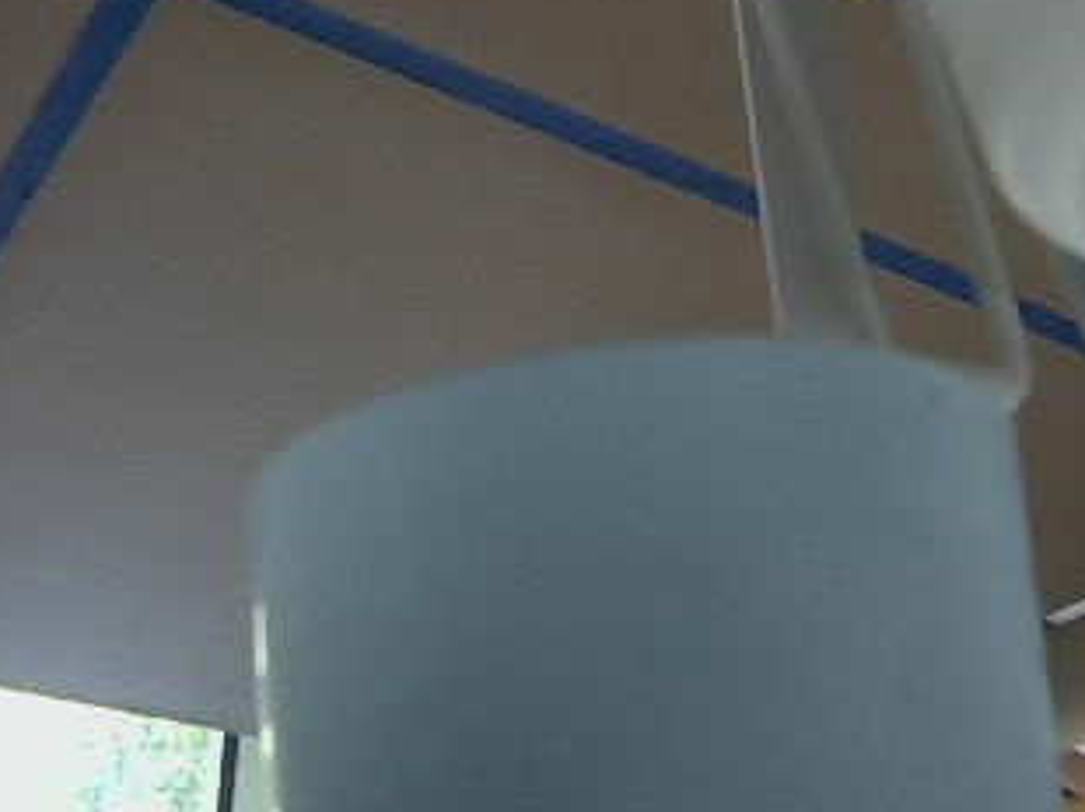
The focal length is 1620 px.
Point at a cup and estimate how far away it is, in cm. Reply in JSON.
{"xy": [663, 747], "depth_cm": 9.6}
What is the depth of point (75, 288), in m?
0.415
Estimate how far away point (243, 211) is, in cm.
39.0
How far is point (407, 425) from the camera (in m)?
0.107
